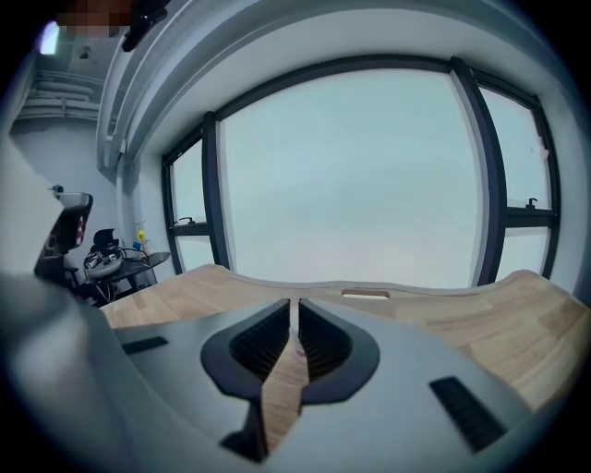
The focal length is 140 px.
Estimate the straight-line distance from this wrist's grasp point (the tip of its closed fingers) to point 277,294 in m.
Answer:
0.28

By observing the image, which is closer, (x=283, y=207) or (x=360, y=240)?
(x=360, y=240)

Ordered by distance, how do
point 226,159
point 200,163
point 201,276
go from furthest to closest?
point 200,163 → point 226,159 → point 201,276

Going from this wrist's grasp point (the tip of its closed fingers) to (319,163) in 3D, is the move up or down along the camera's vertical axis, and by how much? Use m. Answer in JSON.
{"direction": "up", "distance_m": 0.407}

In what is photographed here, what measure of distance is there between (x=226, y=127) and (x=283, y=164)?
2.067 feet

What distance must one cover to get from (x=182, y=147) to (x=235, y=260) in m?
1.21

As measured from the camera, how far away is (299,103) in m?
0.64

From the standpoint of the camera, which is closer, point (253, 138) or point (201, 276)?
point (201, 276)

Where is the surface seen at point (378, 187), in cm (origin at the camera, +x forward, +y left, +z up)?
(58.1, -40.2, 20.9)

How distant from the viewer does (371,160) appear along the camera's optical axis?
0.57m

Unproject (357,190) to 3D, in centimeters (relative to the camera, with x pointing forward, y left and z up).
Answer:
(62.2, -31.3, 20.0)

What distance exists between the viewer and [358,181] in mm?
612

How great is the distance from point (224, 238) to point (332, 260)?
786mm

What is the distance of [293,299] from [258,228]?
2.102 feet

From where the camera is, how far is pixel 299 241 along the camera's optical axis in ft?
2.60

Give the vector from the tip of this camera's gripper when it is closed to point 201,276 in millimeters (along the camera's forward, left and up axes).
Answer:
(380, 360, -126)

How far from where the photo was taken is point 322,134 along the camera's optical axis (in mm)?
634

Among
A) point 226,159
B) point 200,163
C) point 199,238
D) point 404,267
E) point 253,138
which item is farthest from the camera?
point 199,238

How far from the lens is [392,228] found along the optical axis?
0.58 m

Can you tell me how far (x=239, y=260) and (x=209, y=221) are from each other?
36.8 centimetres

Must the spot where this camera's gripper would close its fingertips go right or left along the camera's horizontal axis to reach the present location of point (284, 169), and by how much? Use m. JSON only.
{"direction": "left", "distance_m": 0.039}

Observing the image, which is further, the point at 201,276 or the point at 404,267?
the point at 404,267

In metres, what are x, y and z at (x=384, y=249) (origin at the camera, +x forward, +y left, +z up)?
(0.616, -0.455, -0.088)

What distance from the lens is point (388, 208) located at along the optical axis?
22.75 inches

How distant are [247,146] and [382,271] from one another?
3.658 ft

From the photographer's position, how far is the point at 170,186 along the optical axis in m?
1.25

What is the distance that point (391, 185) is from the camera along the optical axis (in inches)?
21.75
